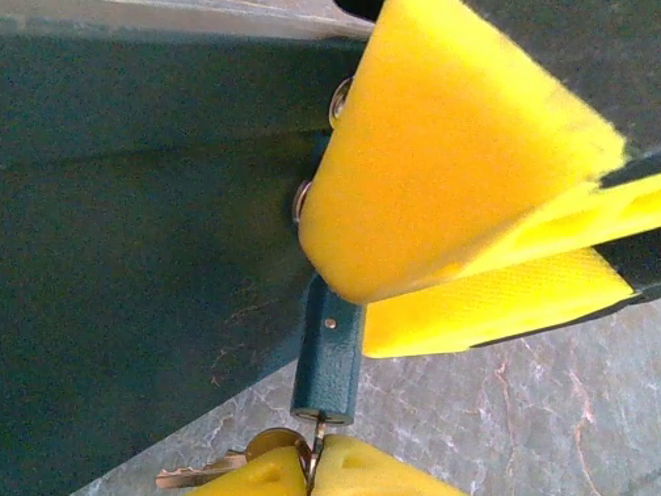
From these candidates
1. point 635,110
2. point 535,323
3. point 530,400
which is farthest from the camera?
point 530,400

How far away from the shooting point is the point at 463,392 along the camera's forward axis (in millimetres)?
270

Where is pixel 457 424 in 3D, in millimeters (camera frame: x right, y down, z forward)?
(62, 87, 253)

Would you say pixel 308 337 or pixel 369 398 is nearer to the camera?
pixel 308 337

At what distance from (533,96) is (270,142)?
45mm

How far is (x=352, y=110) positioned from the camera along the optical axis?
67mm

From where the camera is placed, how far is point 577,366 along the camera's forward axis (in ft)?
1.175

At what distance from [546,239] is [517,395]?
25.9cm

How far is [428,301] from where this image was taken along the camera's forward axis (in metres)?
0.114

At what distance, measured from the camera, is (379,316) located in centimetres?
11.4

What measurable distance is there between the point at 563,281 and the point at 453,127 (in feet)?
0.233

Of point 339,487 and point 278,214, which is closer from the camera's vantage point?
point 339,487

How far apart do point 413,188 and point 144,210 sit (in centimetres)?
3.7

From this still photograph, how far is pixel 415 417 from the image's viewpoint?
239 mm

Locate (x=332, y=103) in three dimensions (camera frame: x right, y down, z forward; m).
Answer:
(0.000, -0.025, 0.090)

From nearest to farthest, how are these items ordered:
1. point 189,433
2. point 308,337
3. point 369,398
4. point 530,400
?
point 308,337, point 189,433, point 369,398, point 530,400

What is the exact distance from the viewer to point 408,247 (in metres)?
0.064

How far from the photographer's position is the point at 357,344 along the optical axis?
92 mm

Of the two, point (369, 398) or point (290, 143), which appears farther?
point (369, 398)

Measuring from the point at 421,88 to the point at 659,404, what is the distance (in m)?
0.442

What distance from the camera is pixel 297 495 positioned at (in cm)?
7.0

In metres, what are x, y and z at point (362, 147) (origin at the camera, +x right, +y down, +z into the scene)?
(0.004, -0.013, 0.066)

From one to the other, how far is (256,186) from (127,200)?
0.081 ft
